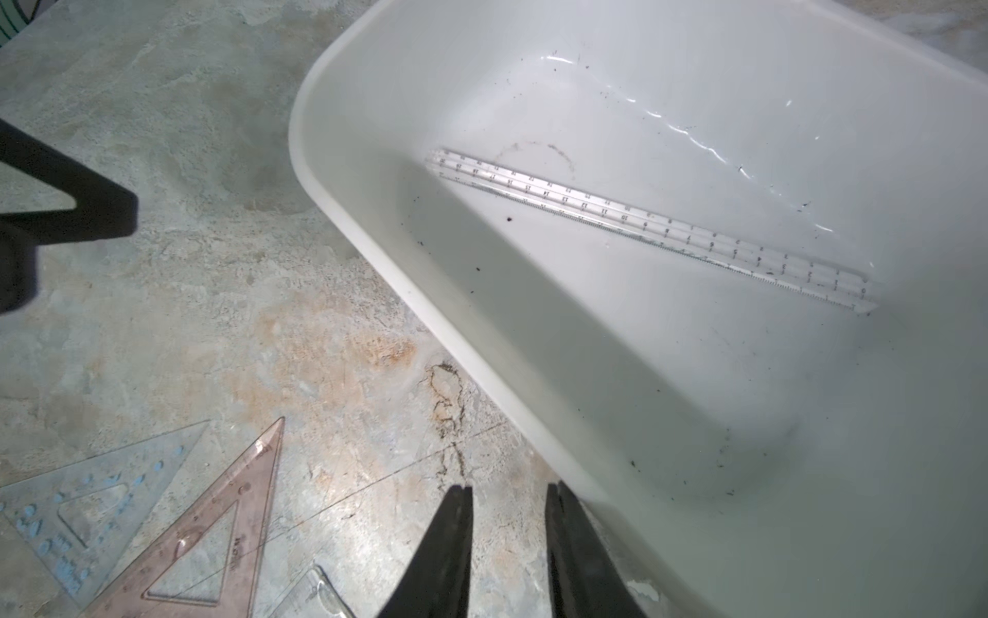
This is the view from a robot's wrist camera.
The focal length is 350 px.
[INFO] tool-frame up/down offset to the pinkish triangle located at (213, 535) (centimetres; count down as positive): 7.2
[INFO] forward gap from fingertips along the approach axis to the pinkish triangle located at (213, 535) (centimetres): 3.5
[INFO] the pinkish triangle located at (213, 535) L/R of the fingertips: left
